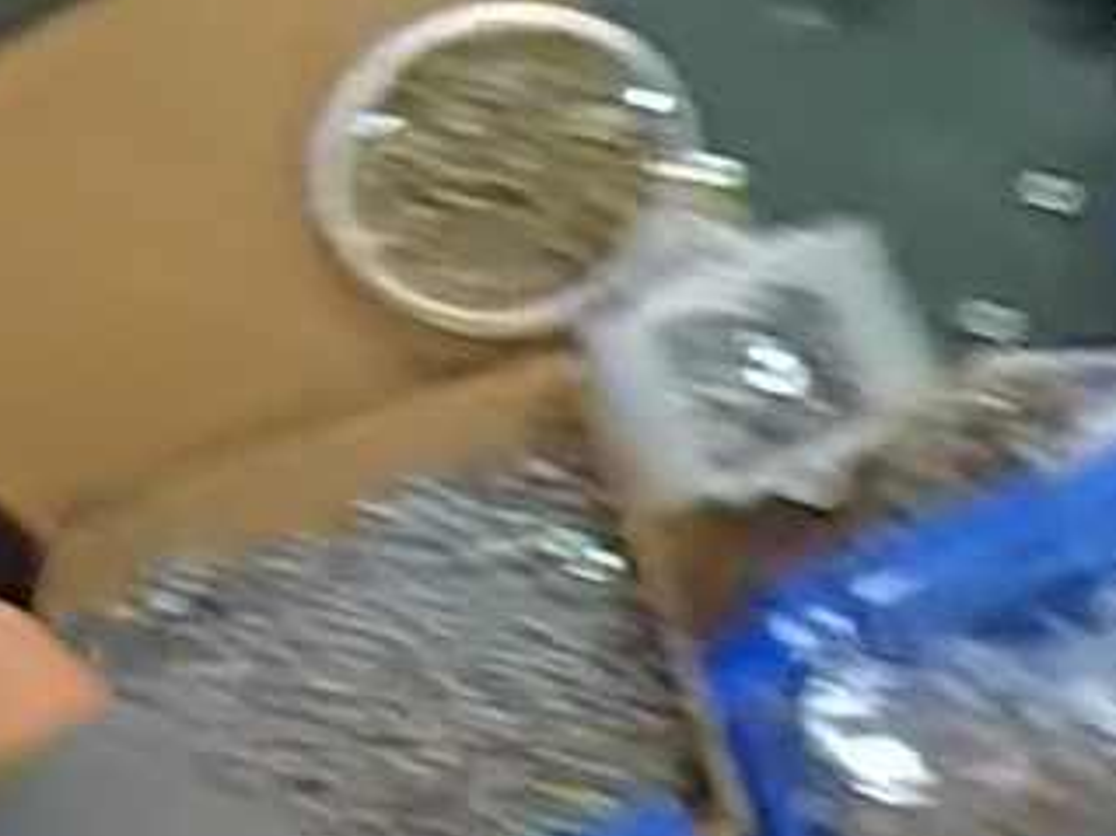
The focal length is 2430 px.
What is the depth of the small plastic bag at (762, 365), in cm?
63.3
